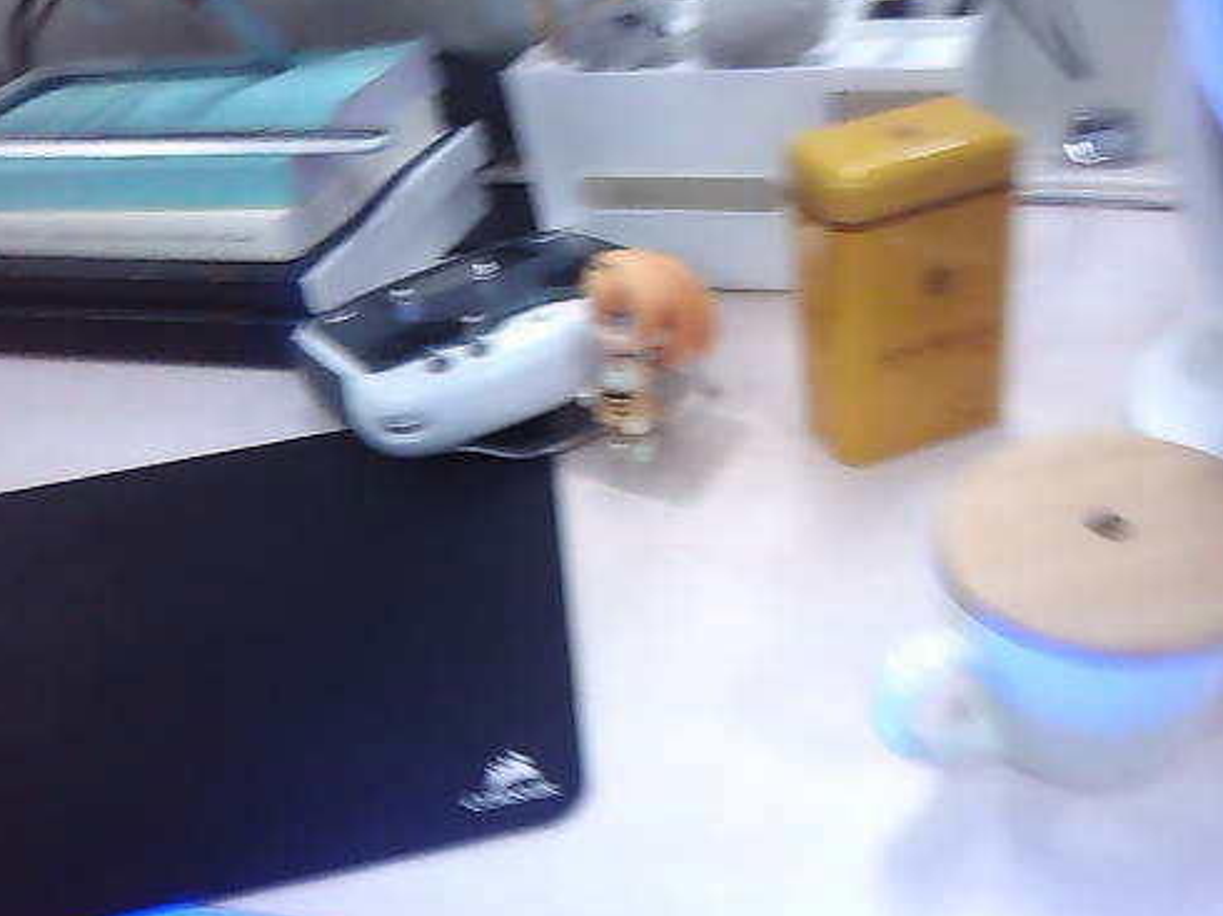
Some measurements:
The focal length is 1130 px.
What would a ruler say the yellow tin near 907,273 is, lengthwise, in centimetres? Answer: 14 cm
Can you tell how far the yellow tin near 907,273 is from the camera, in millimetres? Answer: 457 mm
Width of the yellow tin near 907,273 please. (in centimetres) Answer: 9 cm
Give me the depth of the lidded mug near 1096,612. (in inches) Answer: 12 in
